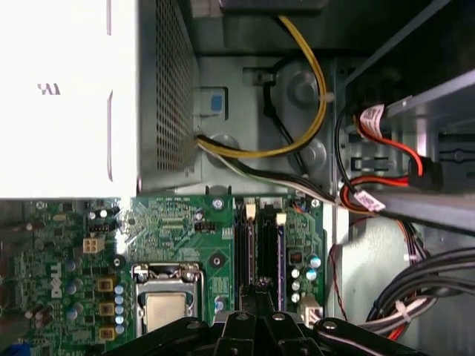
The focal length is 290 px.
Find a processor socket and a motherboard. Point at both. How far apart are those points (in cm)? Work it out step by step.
Processor socket: pixel (168, 288), depth: about 21.5 cm
Motherboard: pixel (109, 270), depth: about 22.0 cm
Difference across the image: about 4.8 cm
Depth difference = 22.0 - 21.5 = 0.5 cm
Distance = sqrt(difference across the image^2 + depth difference^2) = sqrt(4.8^2 + 0.5^2) = 4.8 cm
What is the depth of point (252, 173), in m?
0.21
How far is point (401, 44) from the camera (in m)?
0.15
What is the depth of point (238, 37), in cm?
19.6
